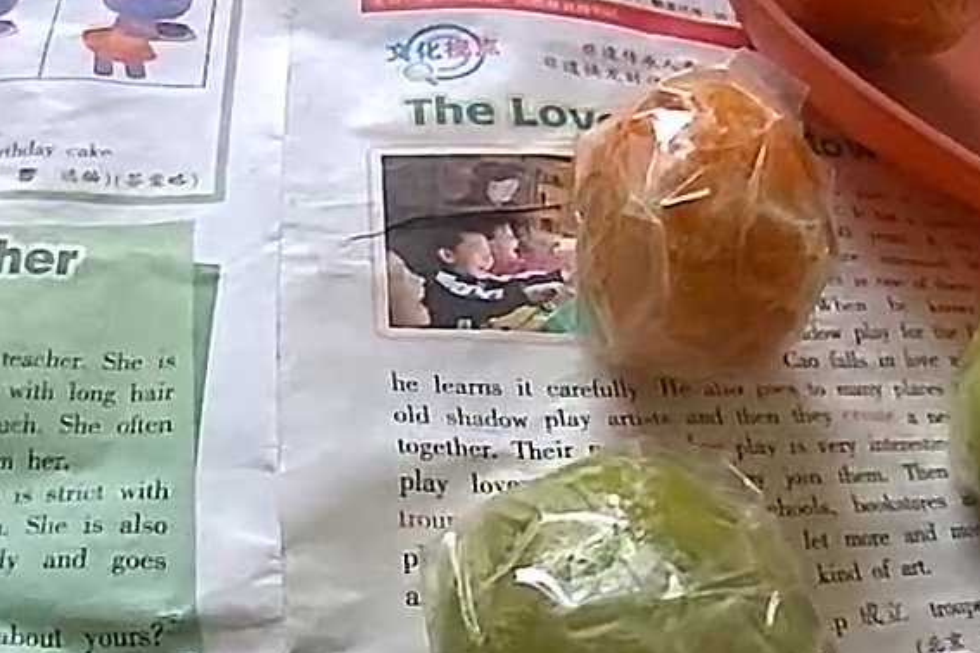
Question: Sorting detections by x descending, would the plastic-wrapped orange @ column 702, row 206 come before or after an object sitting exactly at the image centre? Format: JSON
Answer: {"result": "before"}

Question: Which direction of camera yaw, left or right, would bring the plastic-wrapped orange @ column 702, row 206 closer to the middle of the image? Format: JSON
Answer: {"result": "right"}

